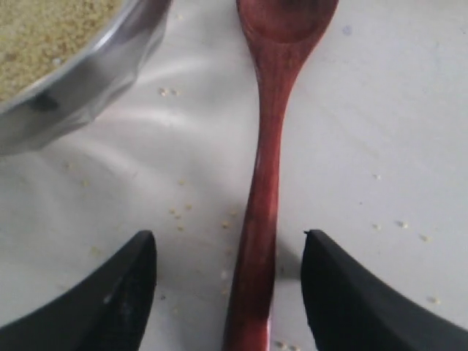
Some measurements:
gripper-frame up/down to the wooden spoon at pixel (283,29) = 0.070 m up
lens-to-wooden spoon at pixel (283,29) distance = 0.148 m
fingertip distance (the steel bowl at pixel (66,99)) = 0.070 m
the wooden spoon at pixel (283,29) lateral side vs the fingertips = right
